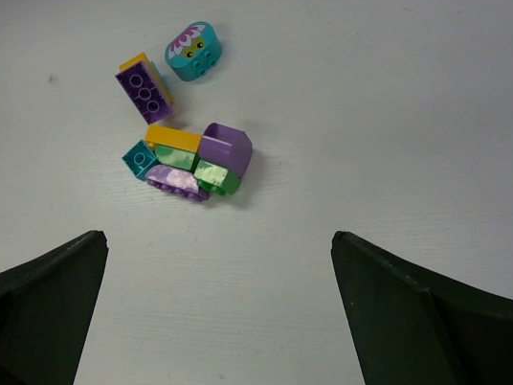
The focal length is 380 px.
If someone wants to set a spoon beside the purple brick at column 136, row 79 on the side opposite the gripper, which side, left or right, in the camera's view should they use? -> left
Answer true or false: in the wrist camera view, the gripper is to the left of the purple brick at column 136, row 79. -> false
